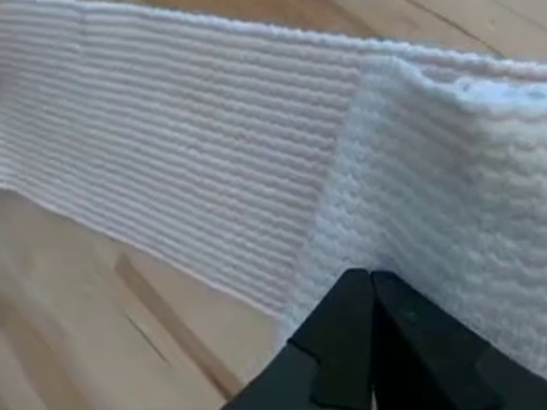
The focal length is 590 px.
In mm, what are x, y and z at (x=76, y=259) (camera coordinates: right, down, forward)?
(-72, 20, 219)

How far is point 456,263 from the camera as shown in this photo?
10.3 centimetres

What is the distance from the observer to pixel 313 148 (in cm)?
13.9

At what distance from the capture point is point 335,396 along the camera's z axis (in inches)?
2.43

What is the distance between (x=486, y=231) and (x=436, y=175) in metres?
0.013

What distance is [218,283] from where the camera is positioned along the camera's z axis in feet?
0.562

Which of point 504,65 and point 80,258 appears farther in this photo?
point 80,258

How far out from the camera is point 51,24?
0.191 m

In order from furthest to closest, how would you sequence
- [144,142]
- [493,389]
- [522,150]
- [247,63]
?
1. [144,142]
2. [247,63]
3. [522,150]
4. [493,389]

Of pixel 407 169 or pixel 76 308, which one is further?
pixel 76 308

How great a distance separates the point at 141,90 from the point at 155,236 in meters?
0.045

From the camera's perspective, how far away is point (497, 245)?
0.097 metres

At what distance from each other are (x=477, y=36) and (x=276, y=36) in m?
0.049

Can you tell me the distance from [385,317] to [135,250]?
0.413 ft

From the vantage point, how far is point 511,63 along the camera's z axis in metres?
0.104

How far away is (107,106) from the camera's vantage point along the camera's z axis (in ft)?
0.613

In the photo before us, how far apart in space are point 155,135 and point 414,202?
0.093 m

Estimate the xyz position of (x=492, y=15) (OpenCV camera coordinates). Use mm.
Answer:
(43, -37, 109)

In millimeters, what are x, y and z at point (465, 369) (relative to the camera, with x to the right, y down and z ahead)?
(22, 19, 67)

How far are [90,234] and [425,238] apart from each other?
13.9 cm

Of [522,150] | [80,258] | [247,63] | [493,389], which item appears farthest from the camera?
[80,258]

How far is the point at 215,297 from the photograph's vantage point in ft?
0.572

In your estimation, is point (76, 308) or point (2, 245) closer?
point (76, 308)
